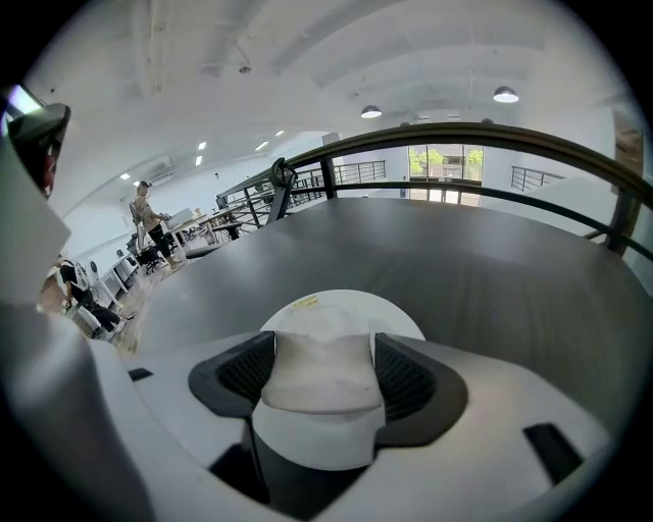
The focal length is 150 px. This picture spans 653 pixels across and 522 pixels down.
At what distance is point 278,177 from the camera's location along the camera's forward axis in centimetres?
78.7

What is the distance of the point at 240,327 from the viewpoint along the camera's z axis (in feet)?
0.623

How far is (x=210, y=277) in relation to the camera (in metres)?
0.320

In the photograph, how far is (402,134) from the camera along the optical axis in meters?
0.457

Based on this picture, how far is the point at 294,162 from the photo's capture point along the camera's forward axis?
0.874 metres

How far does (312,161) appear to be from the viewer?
32.58 inches

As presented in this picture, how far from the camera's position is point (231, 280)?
29.1cm

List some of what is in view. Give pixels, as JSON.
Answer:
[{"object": "tissue", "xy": [323, 382]}]

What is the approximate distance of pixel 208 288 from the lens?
0.934ft
